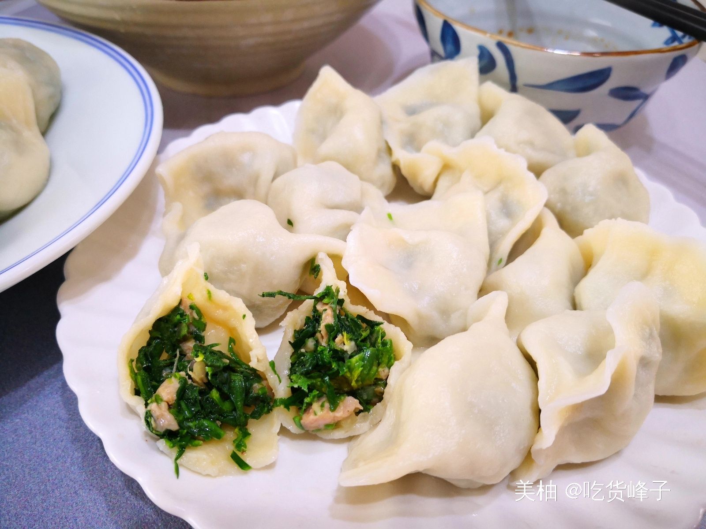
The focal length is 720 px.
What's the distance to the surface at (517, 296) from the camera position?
From the viewpoint of this photo, the surface at (517, 296) is 9.7 in away.
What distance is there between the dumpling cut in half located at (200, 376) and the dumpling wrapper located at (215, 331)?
Measured in 3D, the distance from the dumpling cut in half located at (200, 376) to the dumpling wrapper located at (215, 331) is 0.8 in.
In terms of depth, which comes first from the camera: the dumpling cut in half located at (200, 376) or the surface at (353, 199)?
Measured from the camera, the closer of the dumpling cut in half located at (200, 376) and the surface at (353, 199) is the dumpling cut in half located at (200, 376).
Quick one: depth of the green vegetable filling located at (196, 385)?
The camera is separated from the green vegetable filling located at (196, 385) by 8.6 in.
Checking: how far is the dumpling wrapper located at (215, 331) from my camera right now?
The dumpling wrapper located at (215, 331) sits 9.3 in from the camera.
